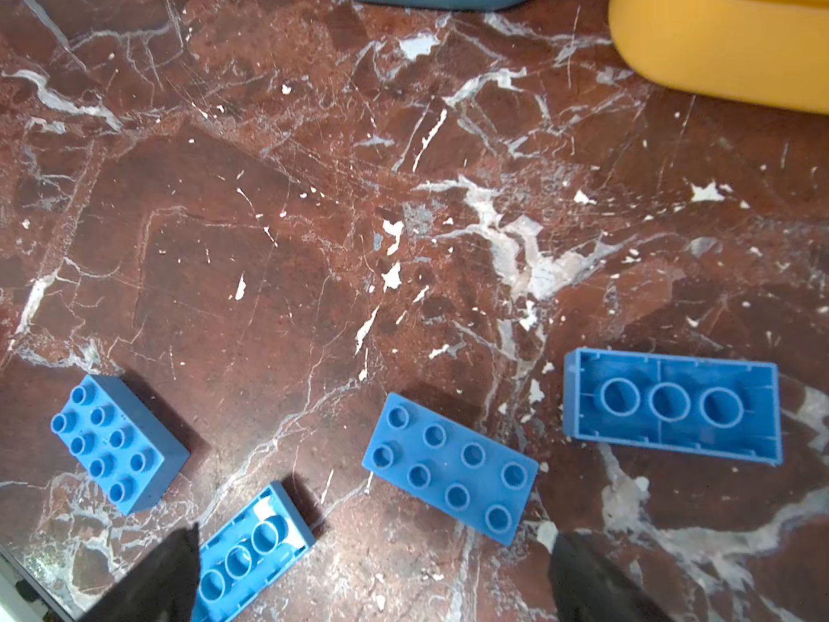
If I exchange the positions of the blue brick at (255,548) and the stud-up blue lego at (113,434), which way does the blue brick at (255,548) travel in this photo, left or right? -> left
If the photo is cropped starting at the upper edge, would the stud-up blue lego at (113,434) be removed before the blue brick at (255,548)? -> yes
Which horizontal direction in the camera image points from the blue brick at (255,548) toward the stud-up blue lego at (113,434): left or right? -> left
